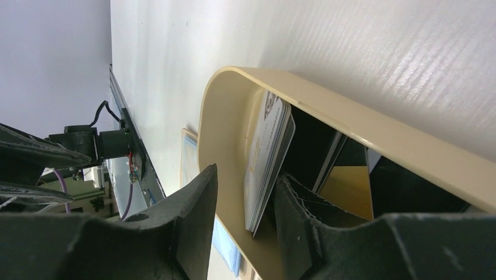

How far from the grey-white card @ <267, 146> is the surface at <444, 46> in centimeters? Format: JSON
{"answer_cm": 8.8}

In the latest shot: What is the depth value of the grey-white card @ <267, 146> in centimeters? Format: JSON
{"answer_cm": 14.2}

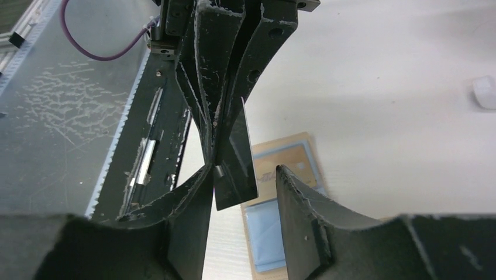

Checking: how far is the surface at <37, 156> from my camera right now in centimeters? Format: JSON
{"answer_cm": 42.5}

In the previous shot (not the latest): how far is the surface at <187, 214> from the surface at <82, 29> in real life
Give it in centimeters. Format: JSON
{"answer_cm": 78.4}

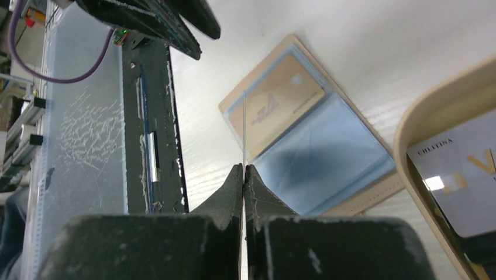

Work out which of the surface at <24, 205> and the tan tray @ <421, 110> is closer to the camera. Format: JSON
{"answer": "tan tray @ <421, 110>"}

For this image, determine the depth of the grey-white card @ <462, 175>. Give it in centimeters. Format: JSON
{"answer_cm": 13.4}

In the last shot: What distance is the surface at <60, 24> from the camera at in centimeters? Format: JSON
{"answer_cm": 70.7}

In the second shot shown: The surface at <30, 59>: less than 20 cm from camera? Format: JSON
{"answer": false}

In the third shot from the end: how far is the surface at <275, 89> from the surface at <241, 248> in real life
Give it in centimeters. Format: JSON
{"answer_cm": 9.5}

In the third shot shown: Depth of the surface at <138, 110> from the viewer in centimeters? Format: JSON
{"answer_cm": 36.9}

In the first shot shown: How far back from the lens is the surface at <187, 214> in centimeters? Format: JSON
{"answer_cm": 7.6}

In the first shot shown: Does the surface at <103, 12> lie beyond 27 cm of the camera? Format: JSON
{"answer": true}

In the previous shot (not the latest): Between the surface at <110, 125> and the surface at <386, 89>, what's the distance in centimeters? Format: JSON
{"answer_cm": 42.2}

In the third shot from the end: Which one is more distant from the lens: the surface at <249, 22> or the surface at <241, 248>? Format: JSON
{"answer": "surface at <249, 22>"}

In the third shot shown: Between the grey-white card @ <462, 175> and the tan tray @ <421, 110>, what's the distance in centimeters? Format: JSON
{"answer_cm": 4.0}

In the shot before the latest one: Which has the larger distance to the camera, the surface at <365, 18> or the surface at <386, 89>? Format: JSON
{"answer": "surface at <365, 18>"}

